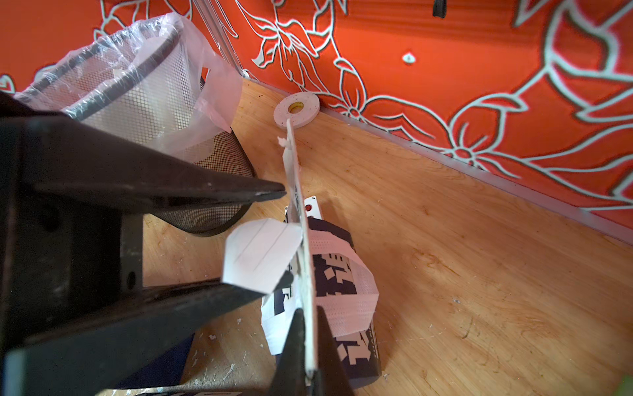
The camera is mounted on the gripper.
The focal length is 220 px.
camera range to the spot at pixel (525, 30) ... 23 cm
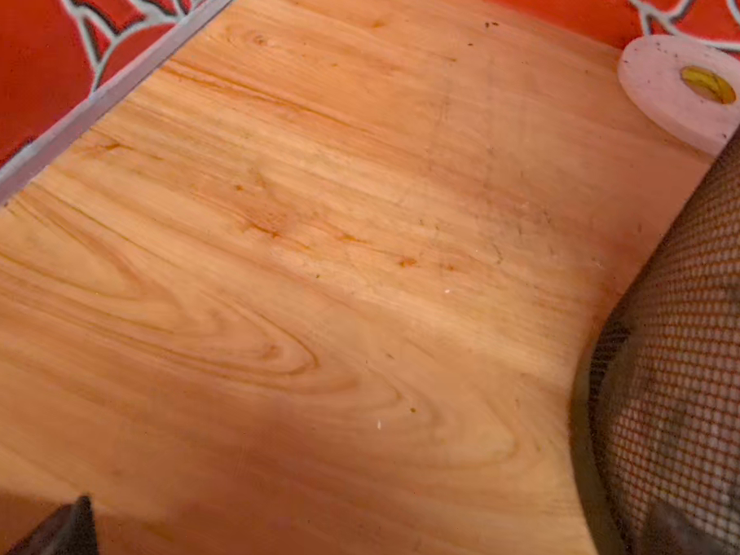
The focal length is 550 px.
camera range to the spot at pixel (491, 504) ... 21 cm
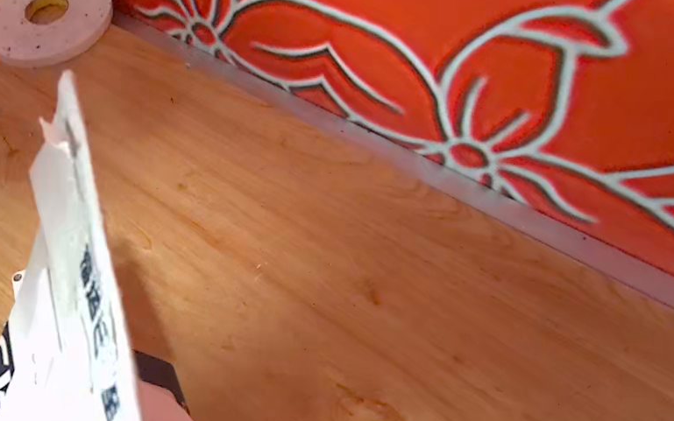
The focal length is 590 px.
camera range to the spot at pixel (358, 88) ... 48 cm
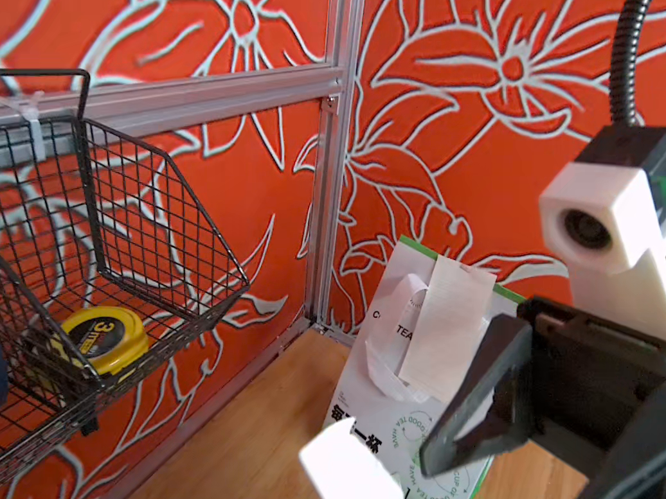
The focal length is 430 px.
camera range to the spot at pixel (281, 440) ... 58 cm
